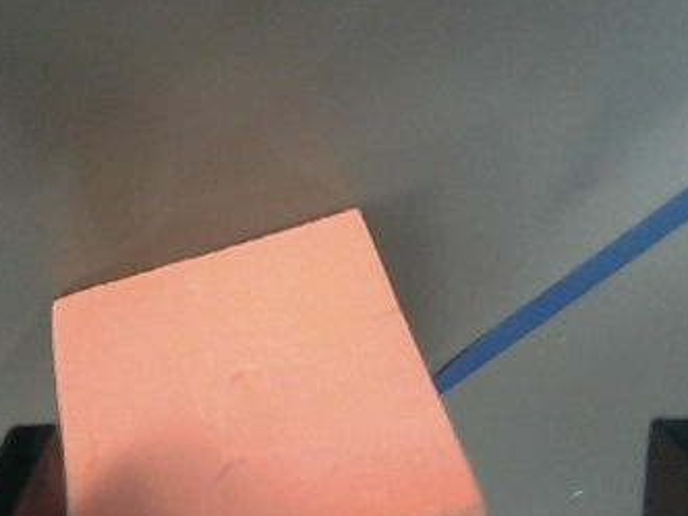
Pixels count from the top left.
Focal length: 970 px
**Question:** What is the true 3D distance from the surface at x=69, y=299 to the surface at x=46, y=181 (m)? Reply in plain English.
**Answer:** Somewhere around 0.028 m.

**Question:** How far back from the lens is the surface at x=125, y=11 (m)? Reply in plain English.
**Answer:** Maybe 0.140 m.

**Question:** Find which of the surface at x=75, y=276 and the surface at x=204, y=9 lies farther from the camera. Reply in plain English.
**Answer:** Farther: the surface at x=75, y=276

**Question:** Is the surface at x=46, y=181 at less than 0.1 m from the camera? Write 1 for yes and 0 for no.
**Answer:** 0

**Question:** The surface at x=123, y=398 is less than 0.4 m from camera, true? Write 1 for yes and 0 for no.
**Answer:** 1

**Question:** How far off is the surface at x=75, y=276 from the surface at x=204, y=9 (m)? Reply in plain English.
**Answer:** About 0.063 m, straight-line.

**Question:** How far away does the surface at x=88, y=146 sit from the point where this was shot (m)? Reply in plain English.
**Answer:** Its depth is about 0.158 m.

**Question:** What's the depth to the surface at x=69, y=299 (m)? Reply in plain English.
**Answer:** 0.181 m, roughly.

